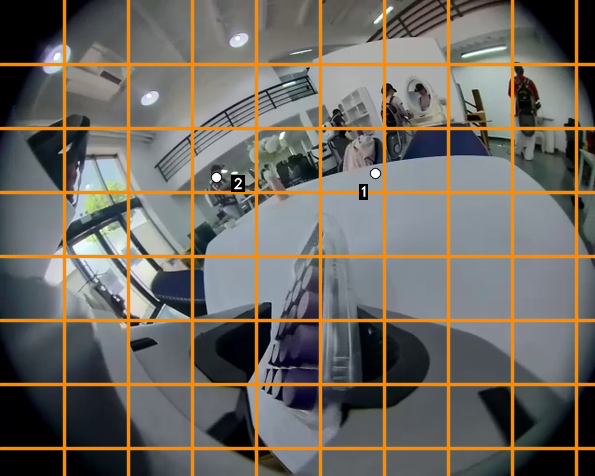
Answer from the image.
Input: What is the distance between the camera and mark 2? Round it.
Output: around 2.3 m
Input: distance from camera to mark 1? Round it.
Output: around 0.4 m
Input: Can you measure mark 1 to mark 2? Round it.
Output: around 2.8 m
